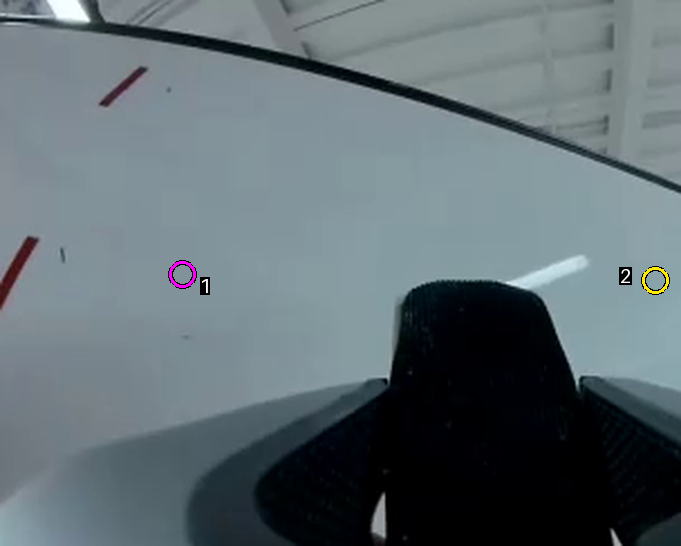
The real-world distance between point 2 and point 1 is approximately 15in.
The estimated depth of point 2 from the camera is 9in.
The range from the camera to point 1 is 8in.
